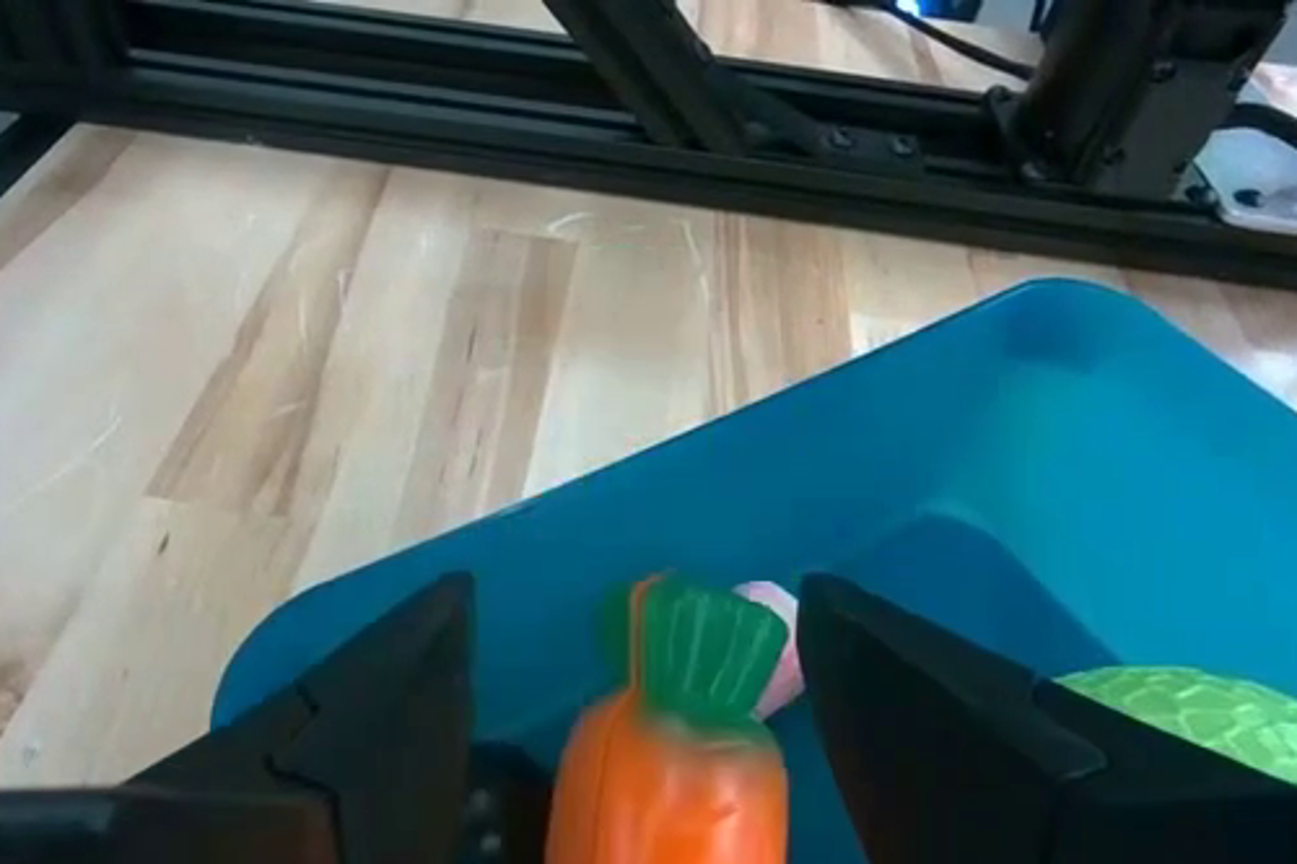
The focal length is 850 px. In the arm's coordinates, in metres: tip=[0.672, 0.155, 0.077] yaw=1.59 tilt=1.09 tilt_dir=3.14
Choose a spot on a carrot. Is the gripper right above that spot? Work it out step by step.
Carrot: at (665, 777)
Spot straight below the gripper: (636, 707)
Offset right in the image ≈ 0.004 m
Offset up in the image ≈ -0.012 m
Image right, in the arm's axes = (cos(yaw), sin(yaw)) = (cos(1.59), sin(1.59)) = (-0.019, 1.000)
Image up, in the arm's axes = (-sin(yaw), cos(yaw)) = (-1.000, -0.019)
Move = offset right × image right + offset up × image up = 0.004 × (-0.019, 1.000) + (-0.012) × (-1.000, -0.019) = (0.012, 0.004) m
New position = tip + move = (0.672, 0.155) + (0.012, 0.004) = (0.684, 0.159) m
Length of the move = √(0.012² + 0.004²) = 0.013 m
Lined up (within 0.02 m)? 0.013 < 0.02, so yes
